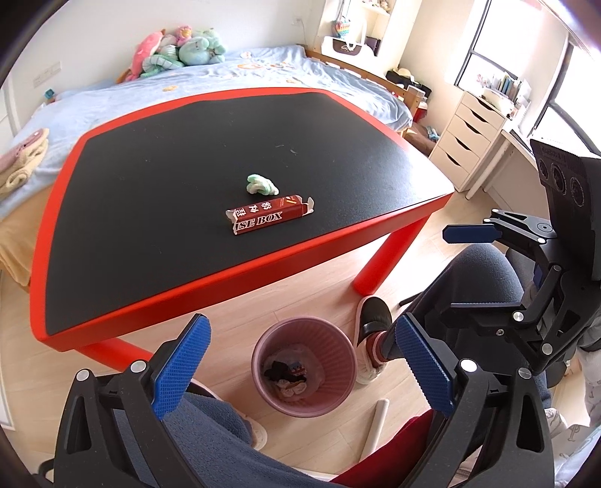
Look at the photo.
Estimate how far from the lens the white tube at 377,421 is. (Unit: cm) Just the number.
50
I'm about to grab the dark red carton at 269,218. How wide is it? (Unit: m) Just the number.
0.03
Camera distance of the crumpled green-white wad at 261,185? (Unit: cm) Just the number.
25
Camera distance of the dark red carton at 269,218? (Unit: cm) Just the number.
24
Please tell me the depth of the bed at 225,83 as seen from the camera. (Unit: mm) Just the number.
685
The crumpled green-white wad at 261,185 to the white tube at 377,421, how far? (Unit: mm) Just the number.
660
